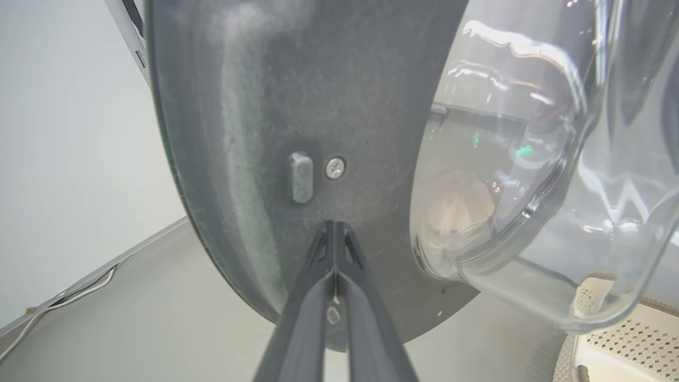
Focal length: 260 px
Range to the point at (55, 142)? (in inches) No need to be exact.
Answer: 20 inches
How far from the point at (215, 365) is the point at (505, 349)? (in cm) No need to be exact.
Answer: 51 centimetres
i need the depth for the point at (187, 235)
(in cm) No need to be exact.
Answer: 71 centimetres
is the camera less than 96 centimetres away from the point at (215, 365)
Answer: yes
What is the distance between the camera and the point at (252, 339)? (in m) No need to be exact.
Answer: 0.48 metres
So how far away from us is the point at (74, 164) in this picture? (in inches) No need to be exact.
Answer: 21 inches
